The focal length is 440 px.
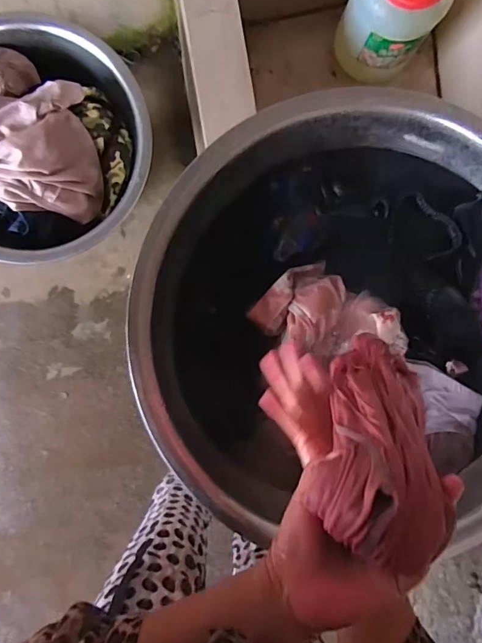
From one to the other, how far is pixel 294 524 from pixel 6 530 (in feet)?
3.70

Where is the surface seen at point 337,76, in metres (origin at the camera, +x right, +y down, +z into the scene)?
(0.220, -0.564, 1.028)

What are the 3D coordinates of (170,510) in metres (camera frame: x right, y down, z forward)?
(-0.119, 0.319, 0.739)

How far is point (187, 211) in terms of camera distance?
2.022 ft

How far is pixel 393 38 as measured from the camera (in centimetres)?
85.8

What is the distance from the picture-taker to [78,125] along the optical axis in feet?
2.46

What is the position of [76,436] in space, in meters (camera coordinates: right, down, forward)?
(-0.443, 0.309, 1.164)

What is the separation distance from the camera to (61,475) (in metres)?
1.15

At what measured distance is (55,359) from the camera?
1153 millimetres

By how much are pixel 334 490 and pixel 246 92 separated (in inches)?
29.21

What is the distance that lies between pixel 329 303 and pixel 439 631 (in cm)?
109.0

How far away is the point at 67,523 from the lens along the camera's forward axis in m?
1.17

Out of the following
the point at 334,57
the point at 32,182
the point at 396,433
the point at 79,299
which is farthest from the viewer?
the point at 79,299

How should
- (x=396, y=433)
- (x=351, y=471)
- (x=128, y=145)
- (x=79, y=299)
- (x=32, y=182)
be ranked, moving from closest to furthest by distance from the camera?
(x=351, y=471), (x=396, y=433), (x=32, y=182), (x=128, y=145), (x=79, y=299)

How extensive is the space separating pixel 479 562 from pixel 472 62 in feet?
4.00

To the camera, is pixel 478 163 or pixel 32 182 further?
pixel 32 182

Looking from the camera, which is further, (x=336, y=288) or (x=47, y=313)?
(x=47, y=313)

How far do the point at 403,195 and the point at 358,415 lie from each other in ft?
1.42

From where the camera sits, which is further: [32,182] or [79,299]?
[79,299]

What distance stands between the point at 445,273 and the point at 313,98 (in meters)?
0.34

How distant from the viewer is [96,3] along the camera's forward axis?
3.271 ft

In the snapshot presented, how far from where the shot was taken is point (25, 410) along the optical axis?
1.14 metres

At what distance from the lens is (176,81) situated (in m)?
1.14
